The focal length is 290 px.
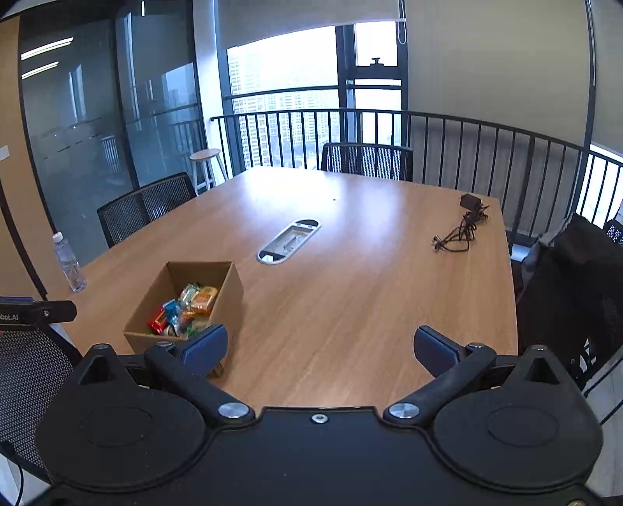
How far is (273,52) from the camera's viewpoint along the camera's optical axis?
6.828 ft

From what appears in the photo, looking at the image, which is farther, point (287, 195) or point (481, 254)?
point (287, 195)

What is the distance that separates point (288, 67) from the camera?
6.923ft

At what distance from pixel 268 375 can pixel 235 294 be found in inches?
6.64

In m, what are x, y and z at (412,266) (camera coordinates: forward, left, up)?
(0.674, -0.223, -0.022)

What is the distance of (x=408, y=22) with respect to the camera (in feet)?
4.683

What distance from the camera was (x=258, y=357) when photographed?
1.551 ft

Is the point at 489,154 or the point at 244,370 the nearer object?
the point at 244,370

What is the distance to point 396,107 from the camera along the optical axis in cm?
186.3

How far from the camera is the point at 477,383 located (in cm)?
7.2

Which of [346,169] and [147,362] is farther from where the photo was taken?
[346,169]

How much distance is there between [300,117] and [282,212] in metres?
1.487

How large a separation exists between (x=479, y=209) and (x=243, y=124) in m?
2.228

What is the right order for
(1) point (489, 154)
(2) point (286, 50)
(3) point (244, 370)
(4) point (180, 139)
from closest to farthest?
(3) point (244, 370), (1) point (489, 154), (2) point (286, 50), (4) point (180, 139)

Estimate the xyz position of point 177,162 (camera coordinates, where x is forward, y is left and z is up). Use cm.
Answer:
(240.8, 134.9, 90.1)

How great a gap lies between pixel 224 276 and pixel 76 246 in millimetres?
2005

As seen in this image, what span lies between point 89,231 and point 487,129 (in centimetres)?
293.8

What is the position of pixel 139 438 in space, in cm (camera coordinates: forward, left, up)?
(4.1, 3.6, -3.6)

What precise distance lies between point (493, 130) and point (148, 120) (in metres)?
2.645

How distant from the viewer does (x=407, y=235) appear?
0.796 metres

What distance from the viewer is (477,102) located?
4.868 ft

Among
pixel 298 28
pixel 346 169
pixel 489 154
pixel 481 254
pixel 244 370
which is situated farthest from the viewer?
pixel 298 28

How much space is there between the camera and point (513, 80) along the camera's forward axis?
4.183 ft
